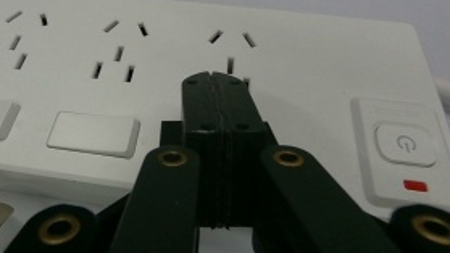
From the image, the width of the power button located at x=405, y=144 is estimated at 18 mm.
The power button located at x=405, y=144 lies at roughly 114 mm from the camera.
